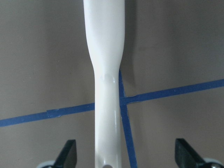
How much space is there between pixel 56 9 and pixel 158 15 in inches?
4.94

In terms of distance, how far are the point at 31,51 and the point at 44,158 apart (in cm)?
14.7

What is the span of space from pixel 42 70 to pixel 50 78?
0.014m

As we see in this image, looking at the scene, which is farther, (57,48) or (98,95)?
(57,48)

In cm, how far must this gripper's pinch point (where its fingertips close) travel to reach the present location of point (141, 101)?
7.1

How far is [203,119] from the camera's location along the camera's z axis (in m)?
0.220

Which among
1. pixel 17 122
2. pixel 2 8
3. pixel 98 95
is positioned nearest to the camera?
pixel 98 95

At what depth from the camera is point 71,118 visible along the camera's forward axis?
0.218m

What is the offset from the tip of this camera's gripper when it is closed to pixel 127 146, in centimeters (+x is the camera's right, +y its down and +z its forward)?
(0.7, 2.7, 6.4)

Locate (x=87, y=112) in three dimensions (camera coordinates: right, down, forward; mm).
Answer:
(-36, 40, 217)

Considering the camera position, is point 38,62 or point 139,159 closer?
point 38,62

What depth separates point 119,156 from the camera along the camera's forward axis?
0.158 m

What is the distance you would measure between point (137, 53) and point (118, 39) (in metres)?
0.060

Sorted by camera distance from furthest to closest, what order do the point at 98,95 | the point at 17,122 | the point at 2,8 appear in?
the point at 17,122
the point at 2,8
the point at 98,95

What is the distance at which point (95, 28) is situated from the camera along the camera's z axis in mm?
151

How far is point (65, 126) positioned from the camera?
0.219 metres

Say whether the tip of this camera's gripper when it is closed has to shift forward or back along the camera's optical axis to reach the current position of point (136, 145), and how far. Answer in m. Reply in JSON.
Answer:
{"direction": "forward", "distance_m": 0.065}

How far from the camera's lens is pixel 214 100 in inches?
8.51

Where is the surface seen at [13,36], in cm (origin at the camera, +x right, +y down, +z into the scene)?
(-12.6, -5.8, 20.2)

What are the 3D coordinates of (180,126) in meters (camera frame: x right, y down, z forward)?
(0.092, 0.060, 0.221)

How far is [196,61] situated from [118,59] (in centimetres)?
11.6

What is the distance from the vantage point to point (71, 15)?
19.9 cm

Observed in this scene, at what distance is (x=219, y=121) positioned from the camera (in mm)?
221

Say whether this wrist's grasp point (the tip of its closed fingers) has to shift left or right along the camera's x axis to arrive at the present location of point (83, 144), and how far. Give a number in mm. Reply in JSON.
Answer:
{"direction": "left", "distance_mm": 54}

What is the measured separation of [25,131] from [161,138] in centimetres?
18.8

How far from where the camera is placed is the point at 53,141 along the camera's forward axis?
0.729 feet
